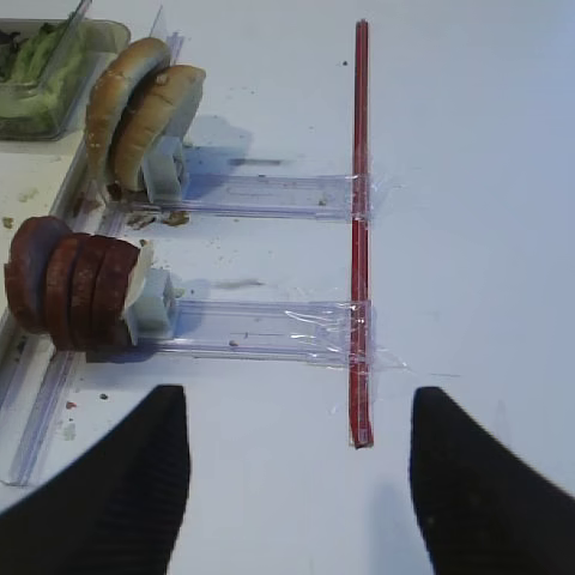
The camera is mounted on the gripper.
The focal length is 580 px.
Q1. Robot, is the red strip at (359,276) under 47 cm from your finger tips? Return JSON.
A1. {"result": true}

